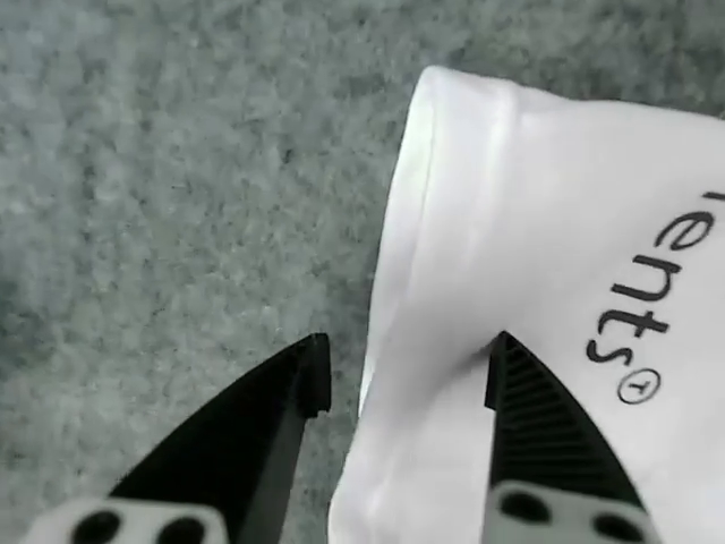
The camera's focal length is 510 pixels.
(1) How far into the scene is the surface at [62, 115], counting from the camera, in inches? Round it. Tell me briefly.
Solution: The surface at [62, 115] appears at a camera distance of 4 inches.
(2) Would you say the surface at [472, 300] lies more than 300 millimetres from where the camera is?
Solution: no
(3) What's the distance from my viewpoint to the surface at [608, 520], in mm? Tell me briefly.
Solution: The z-distance from the camera to the surface at [608, 520] is 72 millimetres.
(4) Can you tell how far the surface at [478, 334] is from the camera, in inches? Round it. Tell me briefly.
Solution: The surface at [478, 334] is at a depth of 5 inches.
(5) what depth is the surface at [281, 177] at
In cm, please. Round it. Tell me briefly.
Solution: The estimated depth of the surface at [281, 177] from the camera is 12 centimetres.
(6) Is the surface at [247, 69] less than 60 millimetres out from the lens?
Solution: no
